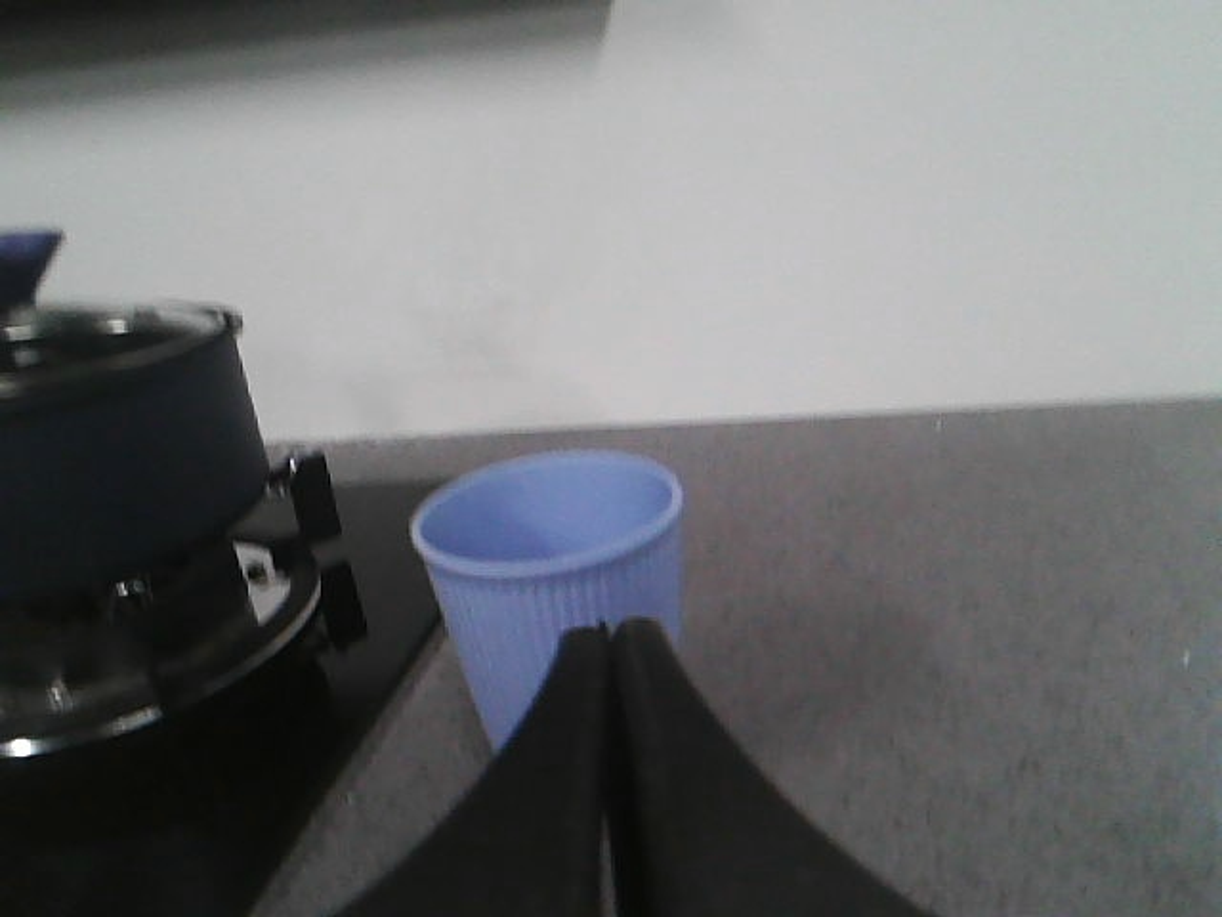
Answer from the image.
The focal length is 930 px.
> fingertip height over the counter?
15.0cm
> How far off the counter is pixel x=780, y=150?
17.1cm
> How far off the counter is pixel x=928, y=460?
0.0cm
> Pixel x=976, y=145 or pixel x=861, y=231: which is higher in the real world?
pixel x=976, y=145
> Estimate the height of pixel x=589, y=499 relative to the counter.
7.7cm
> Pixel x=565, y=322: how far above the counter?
7.5cm
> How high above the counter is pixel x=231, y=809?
0.0cm
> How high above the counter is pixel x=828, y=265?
10.0cm
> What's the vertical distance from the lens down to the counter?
22.2cm
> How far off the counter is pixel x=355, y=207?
16.0cm
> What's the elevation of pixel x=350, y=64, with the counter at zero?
24.6cm
